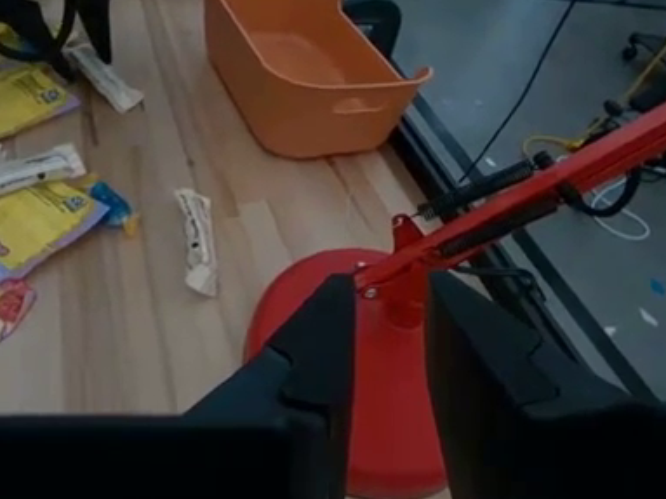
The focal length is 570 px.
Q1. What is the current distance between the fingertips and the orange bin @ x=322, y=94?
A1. Measured from the fingertips, the orange bin is 29.9cm away.

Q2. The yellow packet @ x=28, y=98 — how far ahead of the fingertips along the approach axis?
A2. Along the gripper's pointing direction, the yellow packet @ x=28, y=98 lies ahead of the fingertips by 31.2cm.

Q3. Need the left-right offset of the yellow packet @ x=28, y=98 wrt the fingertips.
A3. Centering the tool tip on the yellow packet @ x=28, y=98 calls for a sideways translation of 22.4cm left.

